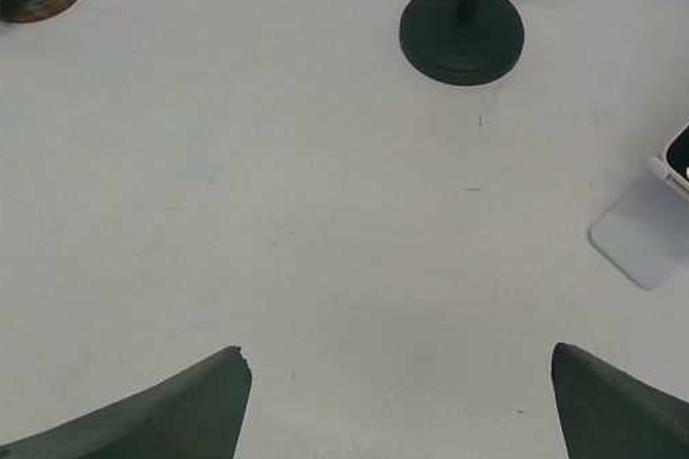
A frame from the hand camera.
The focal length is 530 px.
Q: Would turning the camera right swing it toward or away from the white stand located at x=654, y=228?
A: toward
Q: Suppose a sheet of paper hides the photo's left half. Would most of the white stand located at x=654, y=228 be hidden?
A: no
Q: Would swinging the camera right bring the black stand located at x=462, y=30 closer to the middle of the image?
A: yes
